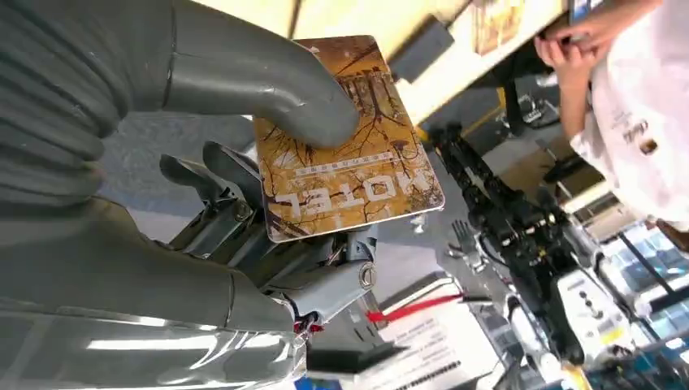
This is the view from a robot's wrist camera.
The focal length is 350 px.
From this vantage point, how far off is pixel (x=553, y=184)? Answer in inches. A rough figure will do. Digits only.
95
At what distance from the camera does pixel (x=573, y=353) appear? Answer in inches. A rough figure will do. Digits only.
65
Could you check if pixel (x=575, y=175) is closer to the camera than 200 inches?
Yes.
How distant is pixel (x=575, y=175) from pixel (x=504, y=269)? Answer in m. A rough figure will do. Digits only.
1.02
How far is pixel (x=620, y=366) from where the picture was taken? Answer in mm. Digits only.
1683
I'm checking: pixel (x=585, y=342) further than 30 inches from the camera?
Yes.
